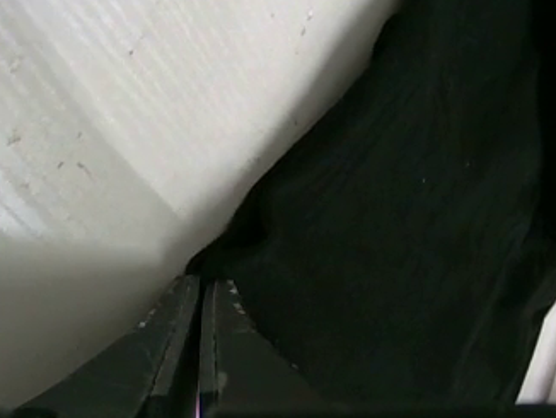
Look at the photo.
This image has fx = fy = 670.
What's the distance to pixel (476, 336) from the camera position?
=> About 34.1 centimeters
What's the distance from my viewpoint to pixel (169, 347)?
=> About 9.9 centimeters
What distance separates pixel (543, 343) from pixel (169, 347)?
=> About 60.4 centimeters
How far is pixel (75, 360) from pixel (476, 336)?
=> About 25.7 centimeters
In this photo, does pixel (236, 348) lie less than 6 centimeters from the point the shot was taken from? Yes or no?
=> No
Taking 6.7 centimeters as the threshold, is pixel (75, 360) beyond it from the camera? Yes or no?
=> Yes
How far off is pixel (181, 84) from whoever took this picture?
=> About 13.9 centimeters
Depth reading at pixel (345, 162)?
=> About 19.6 centimeters
